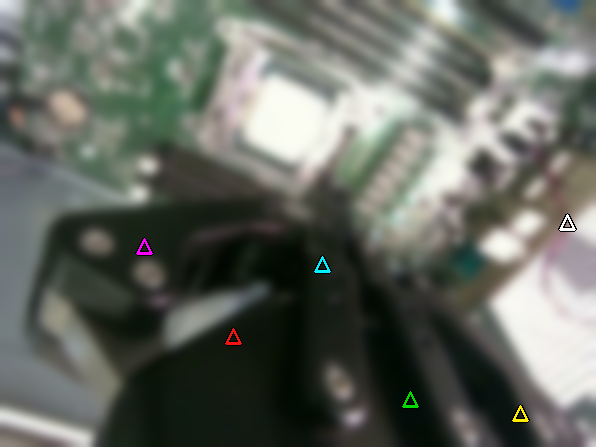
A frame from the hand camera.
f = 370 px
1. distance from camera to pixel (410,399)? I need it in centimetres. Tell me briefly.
It's 7.4 centimeters away.
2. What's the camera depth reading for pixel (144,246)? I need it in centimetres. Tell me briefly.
The depth is 7.8 centimeters.
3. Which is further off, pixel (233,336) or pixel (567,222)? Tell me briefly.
The more distant is pixel (567,222).
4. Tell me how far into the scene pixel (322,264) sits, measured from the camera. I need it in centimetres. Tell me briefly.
I'd say 9.8 centimeters.
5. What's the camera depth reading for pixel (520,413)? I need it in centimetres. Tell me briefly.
The depth is 8.0 centimeters.
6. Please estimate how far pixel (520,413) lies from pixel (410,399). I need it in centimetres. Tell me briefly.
Best guess: 2.8 centimeters.
